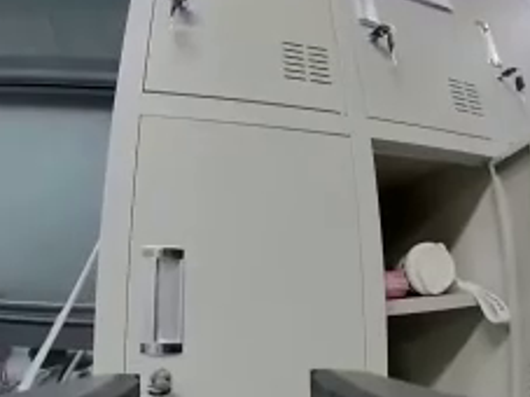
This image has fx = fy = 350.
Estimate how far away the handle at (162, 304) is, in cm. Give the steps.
Physical span ≈ 10.9 cm
Edge pixels: (162, 246), (162, 356)
Apparent span = 356 − 246 = 110 px
Distance = focal length × physical span / apparent span = 350 × 10.9 / 110 = 34.7 cm
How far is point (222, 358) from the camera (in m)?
0.333
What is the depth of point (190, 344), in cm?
33.1
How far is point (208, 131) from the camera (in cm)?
39.4
